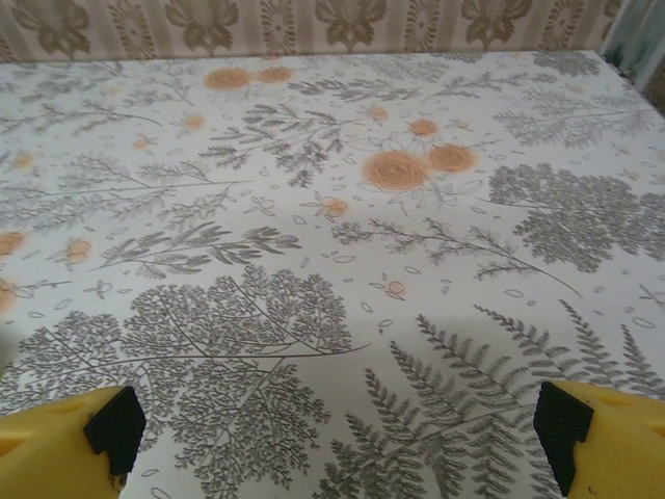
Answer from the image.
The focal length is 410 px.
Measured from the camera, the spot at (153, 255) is 22.1 centimeters away.
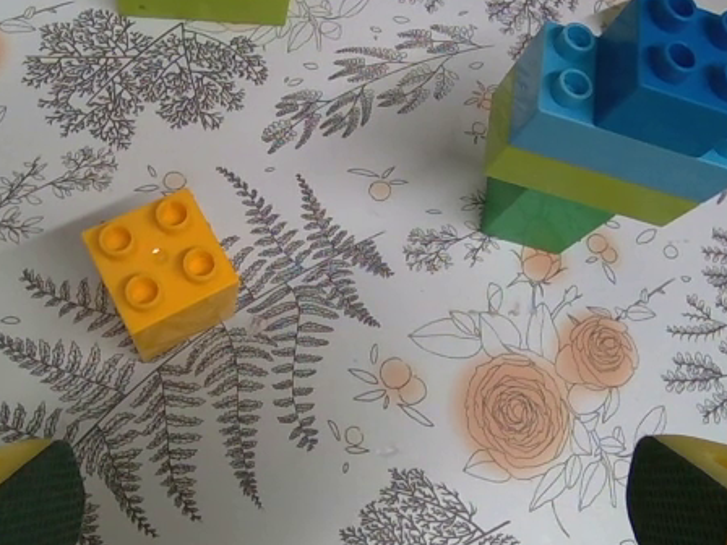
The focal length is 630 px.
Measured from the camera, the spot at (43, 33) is 22.2 centimeters away.
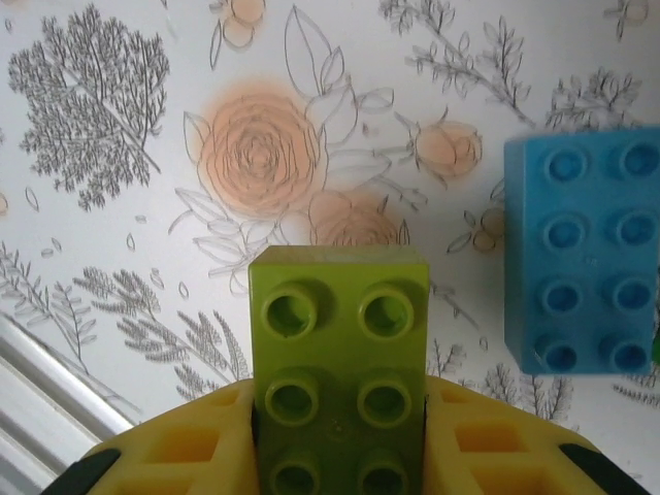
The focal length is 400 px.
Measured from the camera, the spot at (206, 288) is 13.9 centimeters away.
